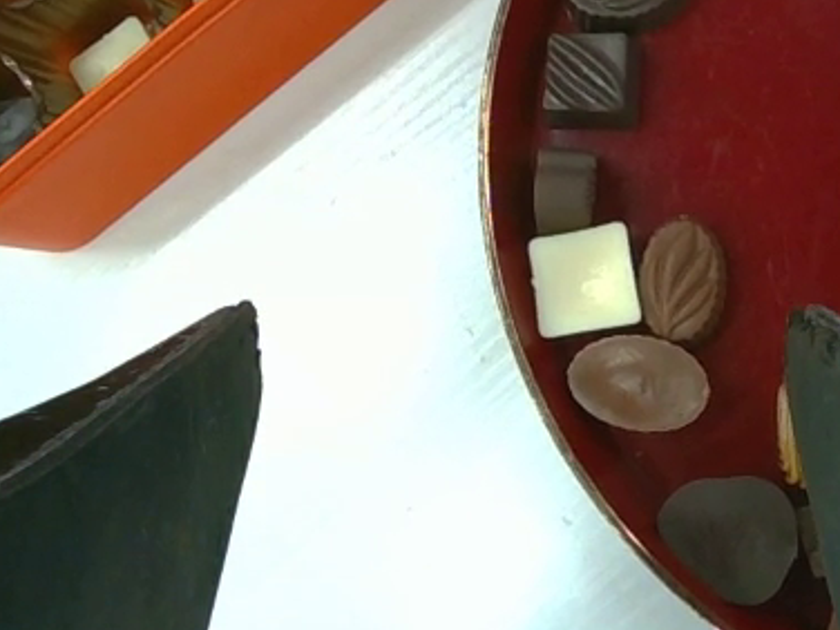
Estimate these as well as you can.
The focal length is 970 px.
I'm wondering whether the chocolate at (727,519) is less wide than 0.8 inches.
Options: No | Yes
No

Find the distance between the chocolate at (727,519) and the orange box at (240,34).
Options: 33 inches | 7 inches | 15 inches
7 inches

